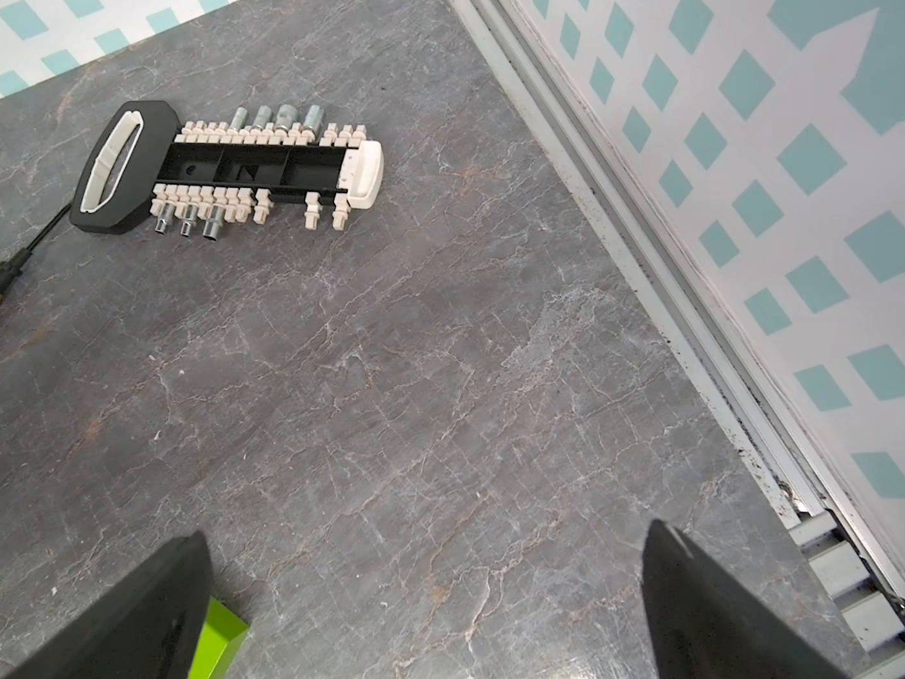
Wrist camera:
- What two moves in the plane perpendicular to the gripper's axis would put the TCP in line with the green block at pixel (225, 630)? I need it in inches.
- Move the gripper 5 inches left and 8 inches down.
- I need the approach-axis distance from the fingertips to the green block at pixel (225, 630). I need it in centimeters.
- About 10 centimeters, forward only.
